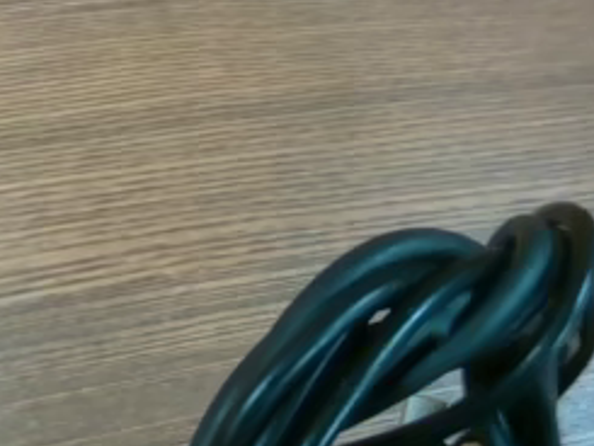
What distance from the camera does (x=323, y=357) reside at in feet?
0.304

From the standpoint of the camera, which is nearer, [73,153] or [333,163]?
[73,153]

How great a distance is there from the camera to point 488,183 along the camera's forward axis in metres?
0.312

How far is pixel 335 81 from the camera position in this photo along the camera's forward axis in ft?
0.997

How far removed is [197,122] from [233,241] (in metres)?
0.045

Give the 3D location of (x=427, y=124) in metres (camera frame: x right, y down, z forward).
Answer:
(0.049, -0.037, 0.311)

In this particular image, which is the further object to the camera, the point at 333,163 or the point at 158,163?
the point at 333,163

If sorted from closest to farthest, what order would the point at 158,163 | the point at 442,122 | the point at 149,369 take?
the point at 149,369 < the point at 158,163 < the point at 442,122

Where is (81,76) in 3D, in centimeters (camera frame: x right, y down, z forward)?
(-7.5, -5.1, 27.0)

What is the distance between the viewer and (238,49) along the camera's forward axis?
0.964 ft

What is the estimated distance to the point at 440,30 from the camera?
1.072 ft

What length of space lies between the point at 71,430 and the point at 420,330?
16.8 cm

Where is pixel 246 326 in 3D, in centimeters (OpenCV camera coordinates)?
(-1.8, 3.5, 26.3)

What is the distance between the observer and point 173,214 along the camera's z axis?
0.266 m

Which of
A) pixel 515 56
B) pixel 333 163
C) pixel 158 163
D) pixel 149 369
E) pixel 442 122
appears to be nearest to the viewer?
pixel 149 369

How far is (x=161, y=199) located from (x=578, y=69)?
7.36 inches

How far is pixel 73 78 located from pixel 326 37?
0.098m

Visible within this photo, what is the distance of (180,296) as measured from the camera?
258mm

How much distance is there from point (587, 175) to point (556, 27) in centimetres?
6.5

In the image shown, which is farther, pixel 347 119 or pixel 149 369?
pixel 347 119

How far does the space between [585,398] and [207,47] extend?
189mm

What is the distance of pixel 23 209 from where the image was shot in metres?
0.249

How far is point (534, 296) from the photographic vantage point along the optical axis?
10.4 centimetres
